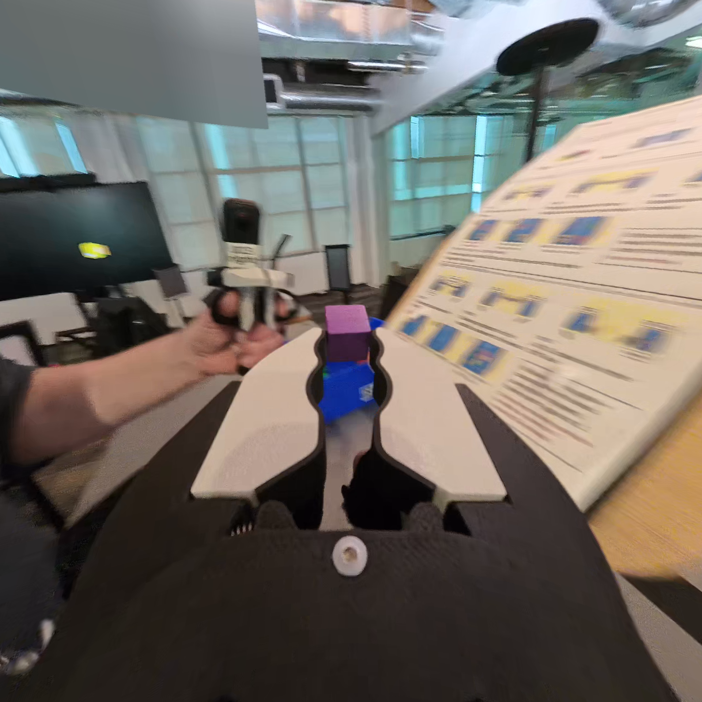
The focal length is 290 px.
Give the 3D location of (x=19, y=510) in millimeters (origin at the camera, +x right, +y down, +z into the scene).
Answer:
(-301, 145, 267)

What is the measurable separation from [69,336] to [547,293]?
4397 millimetres

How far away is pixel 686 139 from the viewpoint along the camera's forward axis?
0.259m

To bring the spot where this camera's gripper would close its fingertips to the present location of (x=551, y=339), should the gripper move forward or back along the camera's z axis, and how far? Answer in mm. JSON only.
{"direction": "forward", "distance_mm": 95}

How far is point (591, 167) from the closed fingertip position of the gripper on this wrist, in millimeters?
354

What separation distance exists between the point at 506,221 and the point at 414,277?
4.422m

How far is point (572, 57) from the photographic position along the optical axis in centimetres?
133.0

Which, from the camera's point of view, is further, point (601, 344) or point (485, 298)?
point (485, 298)

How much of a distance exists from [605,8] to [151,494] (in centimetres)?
373.4

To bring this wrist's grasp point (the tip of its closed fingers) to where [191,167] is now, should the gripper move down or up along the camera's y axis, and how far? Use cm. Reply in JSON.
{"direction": "up", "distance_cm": 266.0}

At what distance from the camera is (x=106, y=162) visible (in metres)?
3.772

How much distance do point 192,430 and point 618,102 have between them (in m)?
5.702

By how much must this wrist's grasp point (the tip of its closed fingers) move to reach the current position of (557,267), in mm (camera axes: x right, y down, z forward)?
(186, -67, 121)

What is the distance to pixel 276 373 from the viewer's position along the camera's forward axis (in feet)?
0.321

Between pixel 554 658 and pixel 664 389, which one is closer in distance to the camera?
pixel 554 658

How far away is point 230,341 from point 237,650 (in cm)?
33.3

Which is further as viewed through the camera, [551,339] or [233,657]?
[551,339]

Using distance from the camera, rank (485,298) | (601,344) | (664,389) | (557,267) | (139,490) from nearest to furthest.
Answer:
1. (139,490)
2. (664,389)
3. (601,344)
4. (557,267)
5. (485,298)

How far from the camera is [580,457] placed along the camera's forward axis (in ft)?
0.615

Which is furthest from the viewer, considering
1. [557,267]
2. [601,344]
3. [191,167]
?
[191,167]

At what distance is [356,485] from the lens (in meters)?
0.409

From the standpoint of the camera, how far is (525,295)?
0.907 feet

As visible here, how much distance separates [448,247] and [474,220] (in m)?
0.045

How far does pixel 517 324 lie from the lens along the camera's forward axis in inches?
10.57

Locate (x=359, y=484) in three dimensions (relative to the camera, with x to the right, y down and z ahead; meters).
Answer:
(0.012, 0.186, 0.410)

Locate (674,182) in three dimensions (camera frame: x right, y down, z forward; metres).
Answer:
(0.258, -0.134, 0.235)

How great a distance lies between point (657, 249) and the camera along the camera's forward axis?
213 mm
